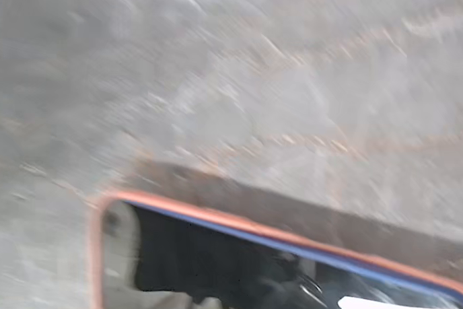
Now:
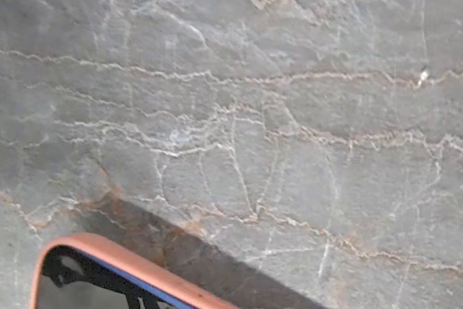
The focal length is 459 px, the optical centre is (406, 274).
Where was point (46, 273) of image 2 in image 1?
[103, 233]
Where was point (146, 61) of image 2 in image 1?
[155, 37]
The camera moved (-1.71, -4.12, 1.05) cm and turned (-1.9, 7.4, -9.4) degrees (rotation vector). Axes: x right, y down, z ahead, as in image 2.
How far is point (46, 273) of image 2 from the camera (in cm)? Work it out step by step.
In image 1: (103, 233)
Lens distortion: small
With the camera's turn undone = (103, 233) rotated by (1.9, -7.4, 9.4) degrees = (21, 153)
Shift in y = 153 - 273 = -120 px
Pixels from centre = 153 - 274 = -121 px
Depth = (focal length × move down - pixels from centre × move ahead) / shift = (459 × (-4.12) - (-121) × 1.05) / (-120) = (-1891.08 - (-127.05)) / (-120) = -1764.03 / (-120) = 14.7 cm
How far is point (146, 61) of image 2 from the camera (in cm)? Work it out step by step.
In image 1: (155, 37)
Lens distortion: small, but non-square pixels can throw off triangulation
Estimated depth ≈ 14.4 cm
